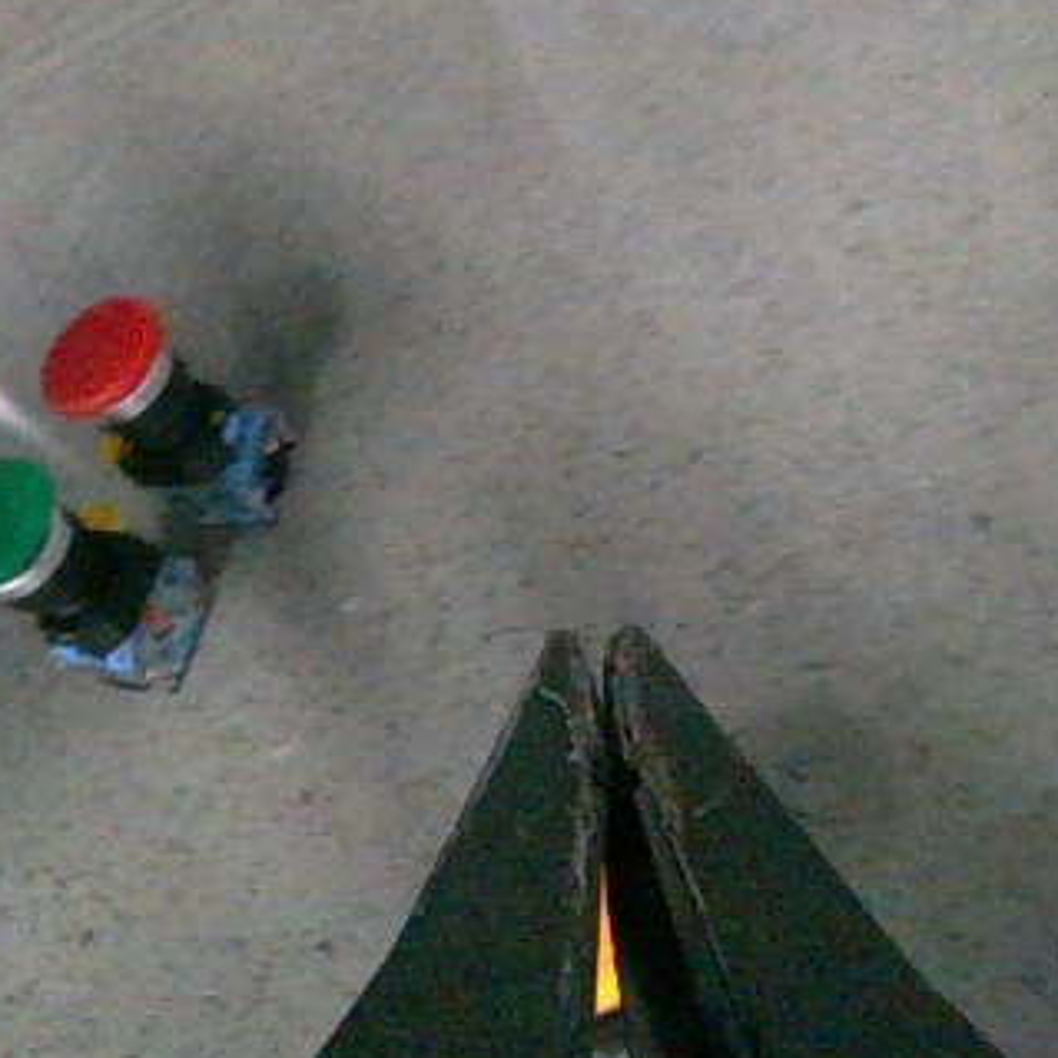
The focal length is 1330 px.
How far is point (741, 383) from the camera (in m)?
0.351
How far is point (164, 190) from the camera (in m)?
0.506
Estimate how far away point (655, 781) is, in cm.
8.2
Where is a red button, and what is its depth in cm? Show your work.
Position in the image: (104, 356)
Edge pixels: (53, 407), (153, 307)
Size in the image = √((153 - 53)² + (407 - 307)²) = 141 px
Actual size ≈ 3.9 cm
Depth = focal length × actual size / size in the image = 1330 × 3.9 / 141 = 36.8 cm
